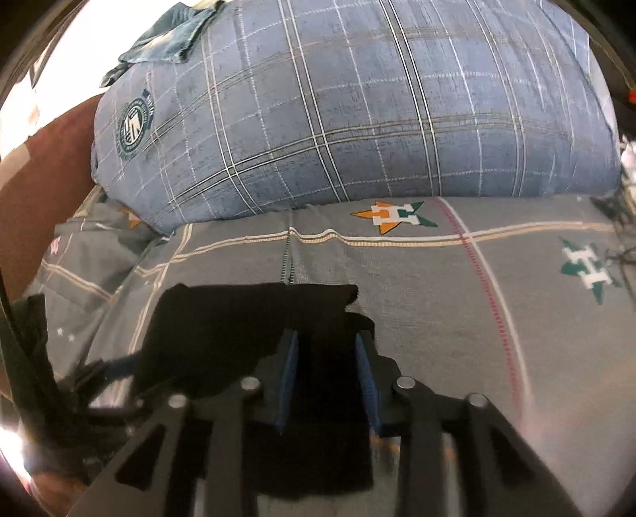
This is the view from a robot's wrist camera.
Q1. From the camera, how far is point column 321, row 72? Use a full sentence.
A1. Point column 321, row 72 is at a depth of 26.7 cm.

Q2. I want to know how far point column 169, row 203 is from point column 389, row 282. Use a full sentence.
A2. The straight-line distance between point column 169, row 203 and point column 389, row 282 is 44.8 cm.

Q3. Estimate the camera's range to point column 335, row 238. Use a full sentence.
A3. From where the picture was taken, point column 335, row 238 is about 27.7 cm away.

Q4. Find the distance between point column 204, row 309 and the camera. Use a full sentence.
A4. Judging by eye, point column 204, row 309 is 17.7 cm from the camera.

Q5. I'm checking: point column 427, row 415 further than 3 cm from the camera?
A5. Yes.

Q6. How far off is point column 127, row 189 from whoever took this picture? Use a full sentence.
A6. The camera is separated from point column 127, row 189 by 41.0 cm.

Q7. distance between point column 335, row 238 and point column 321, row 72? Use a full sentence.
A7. The segment joining point column 335, row 238 and point column 321, row 72 has a length of 25.4 cm.

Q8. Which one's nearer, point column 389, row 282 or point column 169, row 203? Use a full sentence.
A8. Measured from the camera, the closer of point column 389, row 282 and point column 169, row 203 is point column 389, row 282.

